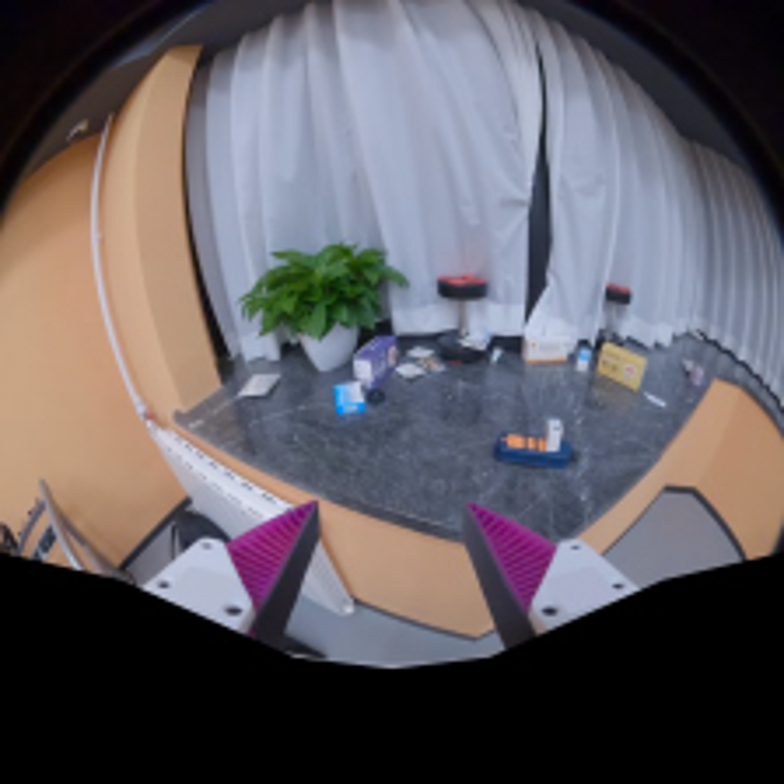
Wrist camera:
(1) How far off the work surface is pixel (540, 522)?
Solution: 0 millimeters
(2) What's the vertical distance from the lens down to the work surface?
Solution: 465 millimeters
